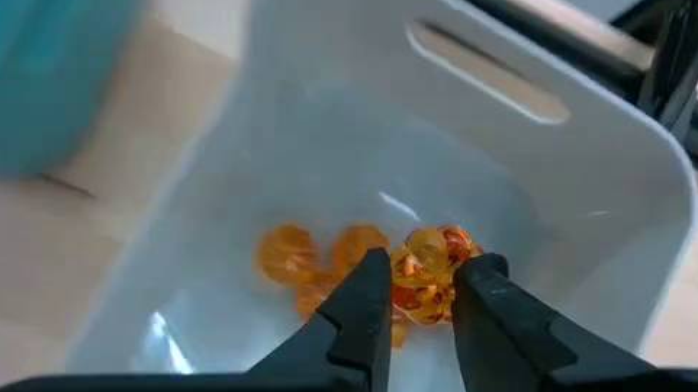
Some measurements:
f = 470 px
point x=521, y=177 camera depth (centimetres):
18
estimated depth of point x=292, y=275 (centimetres):
19
camera range to point x=15, y=161 (centimetres):
16
point x=234, y=132 distance to camera (centimetres):
17
true distance point x=292, y=275 to point x=15, y=161 (centimetres):
10
point x=96, y=243 or point x=552, y=89 nearer camera:
point x=552, y=89
